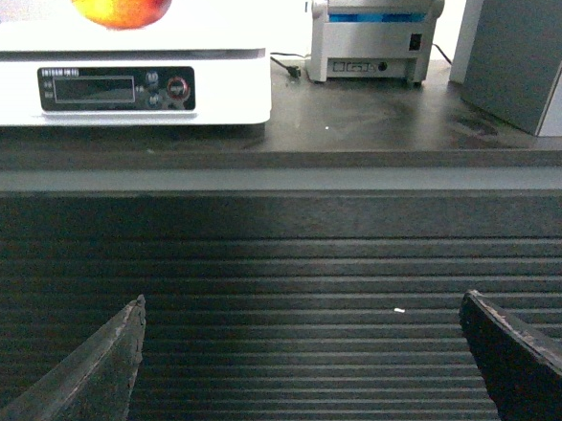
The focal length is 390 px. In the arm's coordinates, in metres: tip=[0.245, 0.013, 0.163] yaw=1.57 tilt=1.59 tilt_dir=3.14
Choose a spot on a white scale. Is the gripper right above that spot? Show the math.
White scale: at (194, 67)
Going straight down, the gripper lands at: (289, 413)
Gap right in the image ≈ -0.068 m
Gap up in the image ≈ 0.258 m
Image right, in the arm's axes = (cos(yaw), sin(yaw)) = (cos(1.57), sin(1.57)) = (0.001, 1.000)
Image up, in the arm's axes = (-sin(yaw), cos(yaw)) = (-1.000, 0.001)
Move = gap right · image right + gap up · image up = -0.068 · (0.001, 1.000) + 0.258 · (-1.000, 0.001) = (-0.258, -0.068) m
Target = tip + move = (0.245, 0.013) + (-0.258, -0.068) = (-0.013, -0.055) m
Distance to move = √((-0.258)² + (-0.068)²) = 0.267 m
Lined up (within 0.02 m)? 0.267 ≥ 0.02, so no
